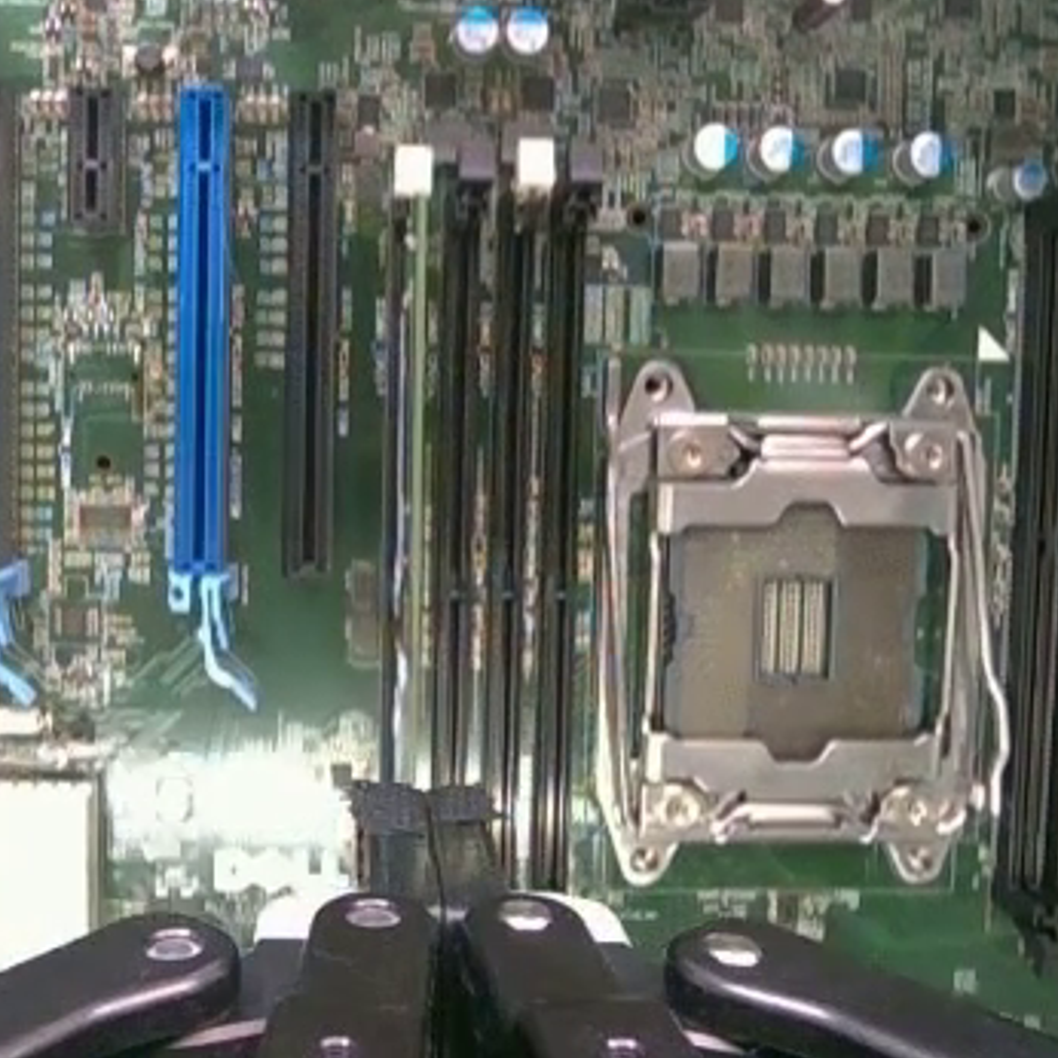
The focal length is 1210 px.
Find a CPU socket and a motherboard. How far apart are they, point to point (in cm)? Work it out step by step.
CPU socket: at (799, 692), depth ≈ 23.6 cm
Motherboard: at (610, 344), depth ≈ 23.4 cm
Offset in the image plane ≈ 7.8 cm
Depth offset = 23.6 - 23.4 = 0.2 cm
Distance = √(offset in the image plane² + depth offset²) = √(7.8² + 0.2²) = 7.8 cm
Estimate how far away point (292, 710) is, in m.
0.236
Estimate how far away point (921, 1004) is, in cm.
9.3
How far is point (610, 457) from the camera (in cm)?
23.3
